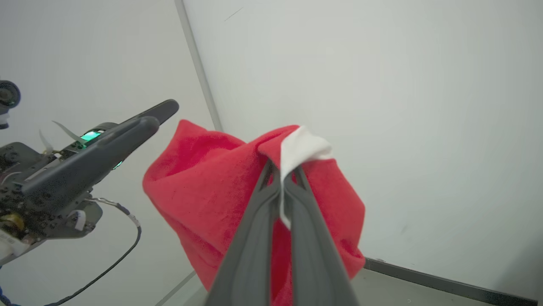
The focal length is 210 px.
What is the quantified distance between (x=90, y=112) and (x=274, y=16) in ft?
1.715

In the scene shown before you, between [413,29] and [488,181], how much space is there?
330 millimetres

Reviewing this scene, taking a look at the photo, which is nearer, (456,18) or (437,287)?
(456,18)

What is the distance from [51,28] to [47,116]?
0.654ft

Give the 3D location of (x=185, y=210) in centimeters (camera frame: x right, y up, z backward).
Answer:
(-4.8, -3.3, -11.6)

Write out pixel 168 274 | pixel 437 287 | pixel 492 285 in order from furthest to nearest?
pixel 168 274 > pixel 437 287 > pixel 492 285

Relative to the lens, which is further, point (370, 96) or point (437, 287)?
point (437, 287)

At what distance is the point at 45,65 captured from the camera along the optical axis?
0.438m

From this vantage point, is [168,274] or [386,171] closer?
[386,171]

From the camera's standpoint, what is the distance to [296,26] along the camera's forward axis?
51.2cm

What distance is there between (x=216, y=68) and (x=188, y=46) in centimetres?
11.2

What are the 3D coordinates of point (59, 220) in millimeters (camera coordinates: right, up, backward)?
(-139, -45, -130)

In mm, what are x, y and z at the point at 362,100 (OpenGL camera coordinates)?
(210, 119, -487)

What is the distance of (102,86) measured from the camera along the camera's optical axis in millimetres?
524

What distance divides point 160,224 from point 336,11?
0.738 m

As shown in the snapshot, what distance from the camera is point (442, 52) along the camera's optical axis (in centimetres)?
37.1

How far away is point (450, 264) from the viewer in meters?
0.497

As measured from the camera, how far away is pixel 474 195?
420 mm

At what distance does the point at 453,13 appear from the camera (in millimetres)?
342

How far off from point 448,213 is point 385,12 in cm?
44.9

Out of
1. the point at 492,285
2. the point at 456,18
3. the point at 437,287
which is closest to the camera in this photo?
the point at 456,18

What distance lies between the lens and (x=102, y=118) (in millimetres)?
530

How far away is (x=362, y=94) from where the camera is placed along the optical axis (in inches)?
18.93
